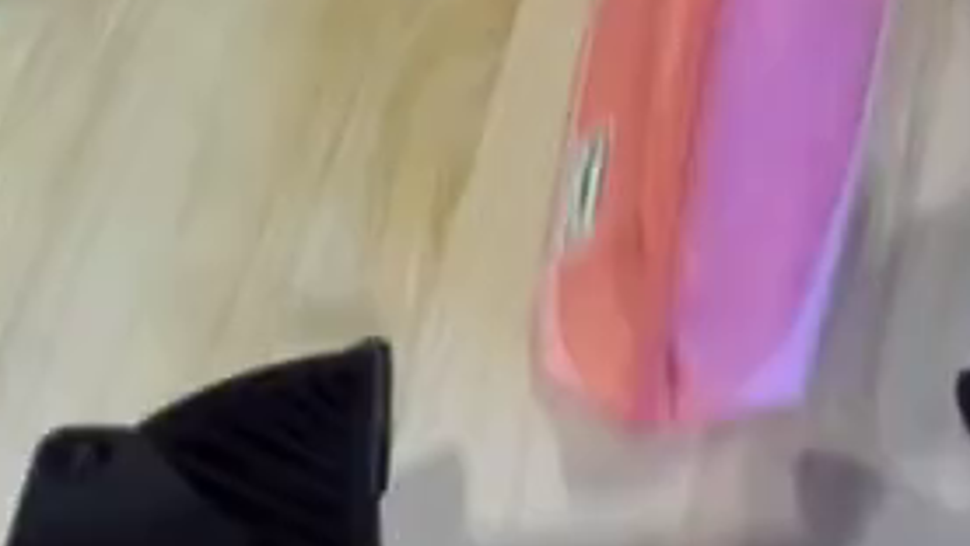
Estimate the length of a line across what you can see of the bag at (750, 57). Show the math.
True size ≈ 8.3 cm
Edges: (591, 28), (870, 80)
Size in the image = √((870 − 591)² + (80 − 28)²) = 284 px
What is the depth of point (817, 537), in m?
0.364
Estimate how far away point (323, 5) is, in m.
0.449
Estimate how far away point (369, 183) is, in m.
0.422
